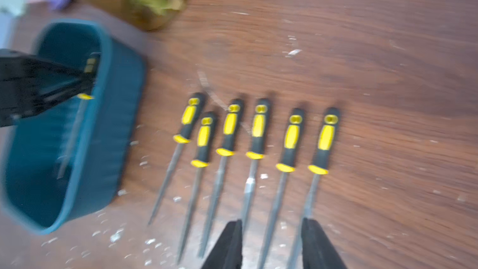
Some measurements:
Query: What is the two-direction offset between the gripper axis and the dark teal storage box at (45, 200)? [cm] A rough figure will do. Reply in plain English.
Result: To line the gripper up with the dark teal storage box at (45, 200) in its own frame, it should move 32 cm left and 16 cm down.
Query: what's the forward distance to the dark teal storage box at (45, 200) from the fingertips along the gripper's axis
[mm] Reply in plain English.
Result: Along the tool axis, the dark teal storage box at (45, 200) sits beyond the tool tip by 164 mm.
